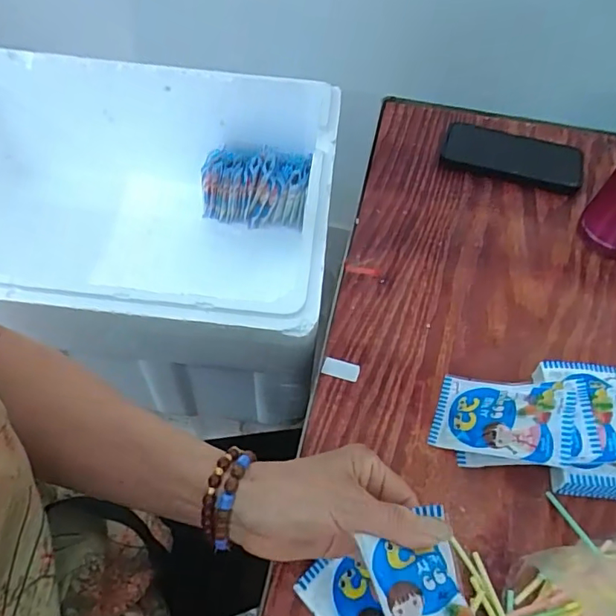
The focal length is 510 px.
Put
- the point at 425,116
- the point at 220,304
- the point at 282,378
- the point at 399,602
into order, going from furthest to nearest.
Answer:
the point at 425,116 → the point at 282,378 → the point at 220,304 → the point at 399,602

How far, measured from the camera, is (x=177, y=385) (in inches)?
22.32

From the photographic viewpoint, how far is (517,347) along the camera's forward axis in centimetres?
48.2

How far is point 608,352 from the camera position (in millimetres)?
484

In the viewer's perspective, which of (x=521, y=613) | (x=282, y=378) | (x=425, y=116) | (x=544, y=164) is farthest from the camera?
(x=425, y=116)

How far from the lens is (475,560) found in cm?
36.8

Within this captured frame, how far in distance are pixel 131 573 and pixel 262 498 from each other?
6.76 inches

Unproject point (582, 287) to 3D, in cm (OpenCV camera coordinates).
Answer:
(28.2, -2.1, 52.4)

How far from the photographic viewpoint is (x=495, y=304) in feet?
1.660

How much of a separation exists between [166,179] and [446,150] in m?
0.447

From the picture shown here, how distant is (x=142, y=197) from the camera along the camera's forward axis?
84.0 cm

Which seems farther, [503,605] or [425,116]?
[425,116]

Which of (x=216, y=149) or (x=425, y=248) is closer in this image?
(x=425, y=248)

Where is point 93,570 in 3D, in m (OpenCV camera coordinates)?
(-0.156, 0.191, 0.371)

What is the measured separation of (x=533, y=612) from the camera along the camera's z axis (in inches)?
13.49

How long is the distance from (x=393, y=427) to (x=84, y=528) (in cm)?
25.3

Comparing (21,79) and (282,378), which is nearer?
(282,378)

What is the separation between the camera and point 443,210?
0.596 m

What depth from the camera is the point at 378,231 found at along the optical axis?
56.7 cm

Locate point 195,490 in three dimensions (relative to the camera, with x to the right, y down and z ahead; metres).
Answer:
(-0.069, 0.112, 0.313)

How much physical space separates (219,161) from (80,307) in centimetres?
37.4

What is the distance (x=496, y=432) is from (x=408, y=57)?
63.3 centimetres

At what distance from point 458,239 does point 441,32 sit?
0.349 metres
